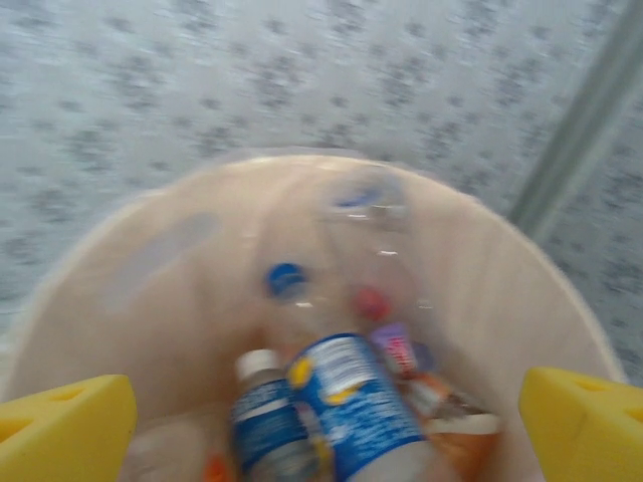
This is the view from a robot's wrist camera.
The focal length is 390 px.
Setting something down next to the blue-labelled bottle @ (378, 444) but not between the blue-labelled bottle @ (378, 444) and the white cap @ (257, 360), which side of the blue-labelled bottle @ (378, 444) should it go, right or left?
Right.
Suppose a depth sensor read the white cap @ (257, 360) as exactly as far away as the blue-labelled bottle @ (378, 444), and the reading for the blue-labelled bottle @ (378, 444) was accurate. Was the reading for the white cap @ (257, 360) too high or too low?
Too low.
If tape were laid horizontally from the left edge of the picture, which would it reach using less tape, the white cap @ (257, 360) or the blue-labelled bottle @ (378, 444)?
The white cap.
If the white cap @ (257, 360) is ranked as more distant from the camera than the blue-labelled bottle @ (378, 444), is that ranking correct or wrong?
Correct.
